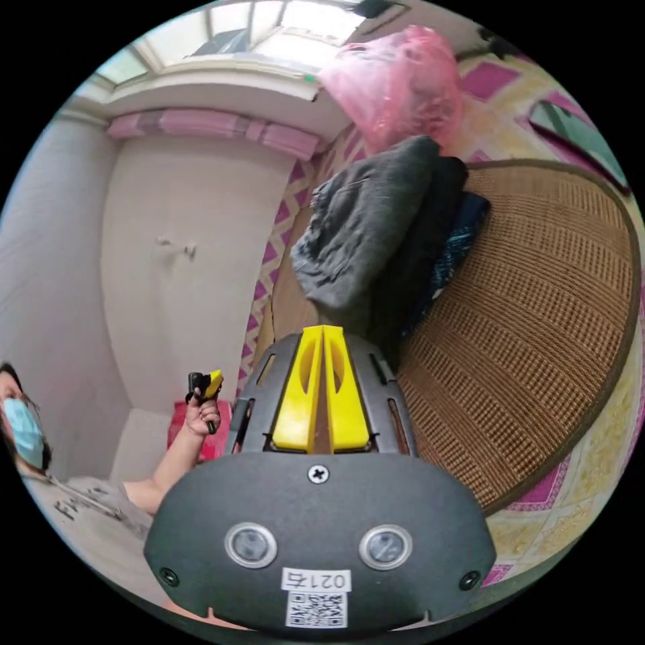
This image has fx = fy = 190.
pixel (199, 275) camera range - 1.48 m
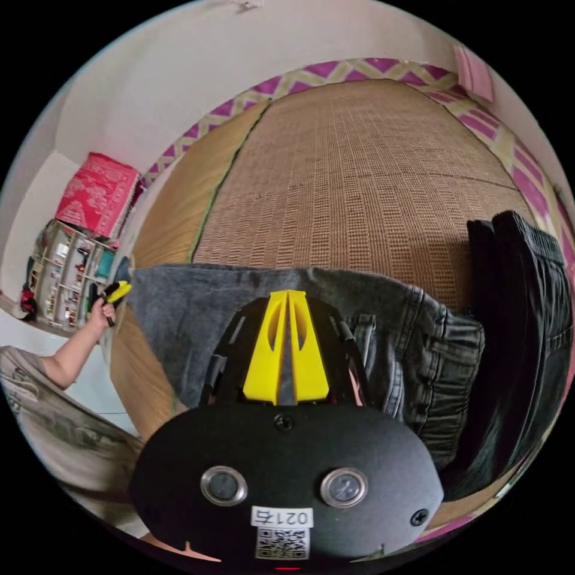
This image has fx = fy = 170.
pixel (405, 406) camera range - 0.13 m
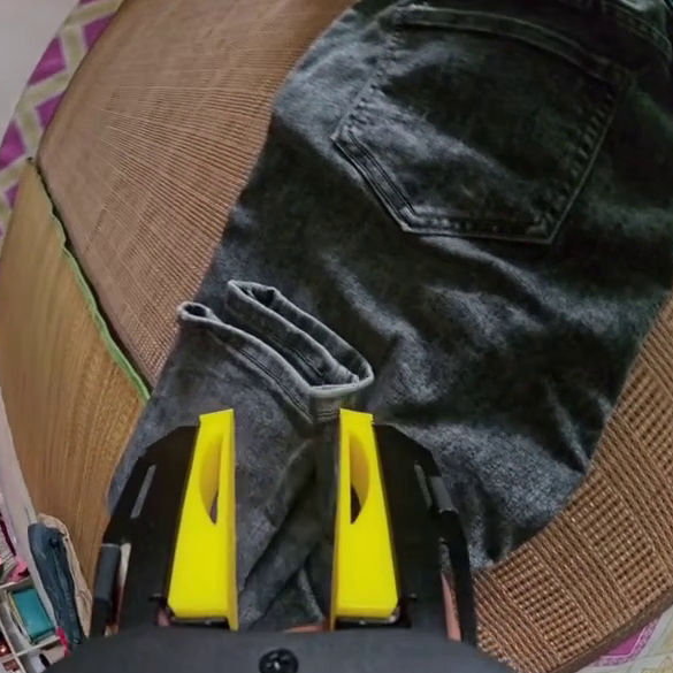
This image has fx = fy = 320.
pixel (123, 408) camera range - 0.34 m
